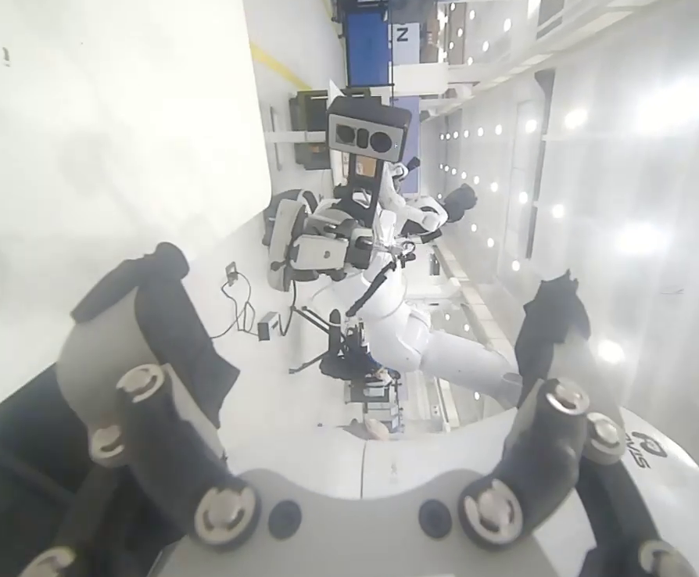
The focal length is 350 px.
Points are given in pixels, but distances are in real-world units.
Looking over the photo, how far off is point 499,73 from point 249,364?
7.962 metres

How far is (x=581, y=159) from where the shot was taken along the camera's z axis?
6062 millimetres

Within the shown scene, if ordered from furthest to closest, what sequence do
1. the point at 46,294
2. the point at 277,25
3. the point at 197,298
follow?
the point at 277,25, the point at 197,298, the point at 46,294

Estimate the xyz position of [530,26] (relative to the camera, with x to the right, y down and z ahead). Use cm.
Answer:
(368.6, -533.3, 658.4)

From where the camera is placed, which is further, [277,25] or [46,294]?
[277,25]

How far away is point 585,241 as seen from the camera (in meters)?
5.983

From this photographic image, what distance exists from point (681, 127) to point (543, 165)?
2446mm

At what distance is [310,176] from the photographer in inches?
157.92

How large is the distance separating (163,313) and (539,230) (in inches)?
317.51

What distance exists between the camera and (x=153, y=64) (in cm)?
39.4

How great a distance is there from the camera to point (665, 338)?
4.845 m

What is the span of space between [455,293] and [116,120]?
25.674 ft

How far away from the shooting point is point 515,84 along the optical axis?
7179 millimetres

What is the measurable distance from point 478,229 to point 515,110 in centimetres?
270.2

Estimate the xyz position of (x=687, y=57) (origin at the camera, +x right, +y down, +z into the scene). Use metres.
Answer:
(4.896, -3.347, 4.582)

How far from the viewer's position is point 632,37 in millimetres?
5291

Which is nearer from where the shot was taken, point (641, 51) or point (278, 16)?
point (278, 16)

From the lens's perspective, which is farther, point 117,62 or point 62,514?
point 62,514

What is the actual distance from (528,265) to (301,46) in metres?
6.016

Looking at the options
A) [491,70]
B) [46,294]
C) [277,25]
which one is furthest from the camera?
[491,70]

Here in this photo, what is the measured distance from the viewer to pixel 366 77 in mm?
6564

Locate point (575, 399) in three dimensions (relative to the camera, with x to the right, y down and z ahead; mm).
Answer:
(52, 25, 78)

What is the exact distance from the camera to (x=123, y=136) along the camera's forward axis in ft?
1.146
